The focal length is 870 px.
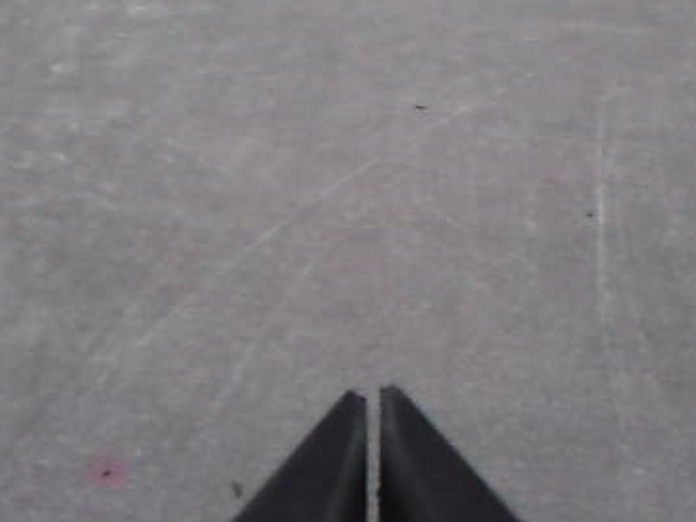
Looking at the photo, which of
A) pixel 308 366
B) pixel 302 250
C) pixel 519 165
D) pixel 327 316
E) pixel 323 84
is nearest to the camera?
pixel 308 366

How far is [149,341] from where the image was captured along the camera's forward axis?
0.297m

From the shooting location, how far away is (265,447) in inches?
10.39

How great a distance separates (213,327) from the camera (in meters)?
0.304

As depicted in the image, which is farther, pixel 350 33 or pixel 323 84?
pixel 350 33

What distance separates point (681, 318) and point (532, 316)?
0.057m

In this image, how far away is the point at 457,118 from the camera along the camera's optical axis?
1.444ft

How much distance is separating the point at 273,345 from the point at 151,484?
0.066 metres

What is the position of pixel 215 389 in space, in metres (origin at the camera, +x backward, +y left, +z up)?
(-0.281, 0.042, -0.041)

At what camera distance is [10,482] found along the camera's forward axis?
249 mm

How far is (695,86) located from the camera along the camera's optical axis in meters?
0.491

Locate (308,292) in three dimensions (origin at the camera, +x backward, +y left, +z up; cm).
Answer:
(-32.3, 1.5, -1.2)

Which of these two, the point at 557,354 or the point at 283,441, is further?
the point at 557,354

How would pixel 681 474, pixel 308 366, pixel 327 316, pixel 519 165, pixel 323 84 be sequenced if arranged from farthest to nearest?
pixel 323 84 → pixel 519 165 → pixel 327 316 → pixel 308 366 → pixel 681 474

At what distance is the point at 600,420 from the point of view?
282 millimetres

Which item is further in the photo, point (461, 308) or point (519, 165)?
point (519, 165)

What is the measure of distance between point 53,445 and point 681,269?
0.241 m

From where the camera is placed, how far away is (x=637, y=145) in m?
0.430

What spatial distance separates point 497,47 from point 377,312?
0.263 m

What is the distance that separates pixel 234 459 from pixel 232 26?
32.4cm

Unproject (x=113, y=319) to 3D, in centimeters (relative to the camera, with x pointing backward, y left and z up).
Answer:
(-30.4, 8.0, -2.0)

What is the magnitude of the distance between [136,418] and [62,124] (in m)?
0.189

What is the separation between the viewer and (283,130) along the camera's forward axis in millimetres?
418
